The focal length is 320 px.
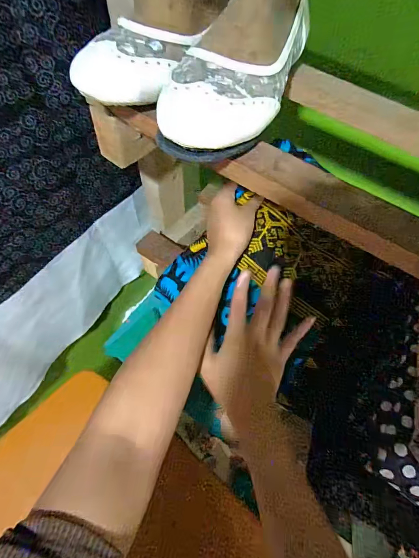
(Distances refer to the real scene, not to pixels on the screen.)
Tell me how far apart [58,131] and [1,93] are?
71 millimetres

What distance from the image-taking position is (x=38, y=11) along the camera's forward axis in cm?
28.2

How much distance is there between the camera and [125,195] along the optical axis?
0.547m

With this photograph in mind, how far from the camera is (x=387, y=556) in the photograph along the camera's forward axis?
1.642ft

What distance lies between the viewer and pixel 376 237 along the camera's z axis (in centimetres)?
22.5

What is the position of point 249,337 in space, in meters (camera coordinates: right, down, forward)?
(0.044, 0.063, 0.347)

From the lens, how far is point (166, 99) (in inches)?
8.17

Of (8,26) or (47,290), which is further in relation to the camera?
(47,290)

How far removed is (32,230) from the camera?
0.422 meters

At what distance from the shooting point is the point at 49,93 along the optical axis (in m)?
0.336

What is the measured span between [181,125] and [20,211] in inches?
10.99

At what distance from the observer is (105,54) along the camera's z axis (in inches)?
8.95

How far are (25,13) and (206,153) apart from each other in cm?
22.8

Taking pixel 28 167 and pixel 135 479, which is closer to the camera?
pixel 135 479

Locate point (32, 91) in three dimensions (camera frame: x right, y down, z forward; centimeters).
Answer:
(-18.3, -19.4, 32.3)

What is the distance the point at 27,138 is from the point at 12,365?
0.361 meters

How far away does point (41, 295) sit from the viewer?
0.502 m

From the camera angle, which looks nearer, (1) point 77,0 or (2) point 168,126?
(2) point 168,126

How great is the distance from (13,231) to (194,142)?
0.300 metres

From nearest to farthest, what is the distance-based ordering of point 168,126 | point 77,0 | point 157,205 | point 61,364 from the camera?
point 168,126 < point 77,0 < point 157,205 < point 61,364

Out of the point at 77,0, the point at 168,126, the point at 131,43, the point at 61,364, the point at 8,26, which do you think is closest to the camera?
the point at 168,126

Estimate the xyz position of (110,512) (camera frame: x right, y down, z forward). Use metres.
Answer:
(-0.068, 0.160, 0.228)

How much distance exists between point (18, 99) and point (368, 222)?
35.2 cm
